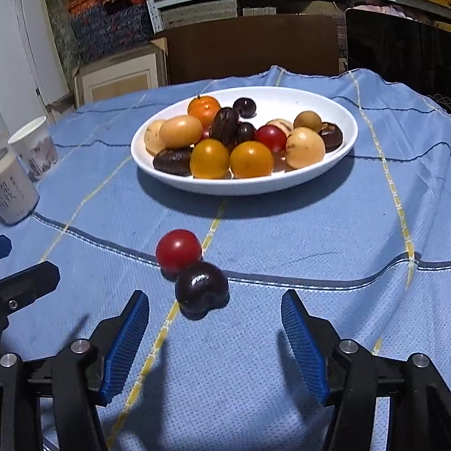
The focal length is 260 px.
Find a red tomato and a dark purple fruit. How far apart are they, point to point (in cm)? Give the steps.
Red tomato: at (179, 250), depth ≈ 17.2 cm
Dark purple fruit: at (201, 288), depth ≈ 15.1 cm
Gap across the image ≈ 2.6 cm
Depth gap = 17.2 - 15.1 = 2.1 cm
Total distance = √(gap across the image² + depth gap²) = √(2.6² + 2.1²) = 3.3 cm
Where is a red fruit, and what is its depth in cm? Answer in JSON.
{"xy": [270, 136], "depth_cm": 22.0}
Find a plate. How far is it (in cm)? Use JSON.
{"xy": [286, 103], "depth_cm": 33.9}
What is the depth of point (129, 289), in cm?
18.4
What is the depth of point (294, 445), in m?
0.095
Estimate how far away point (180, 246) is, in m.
0.173
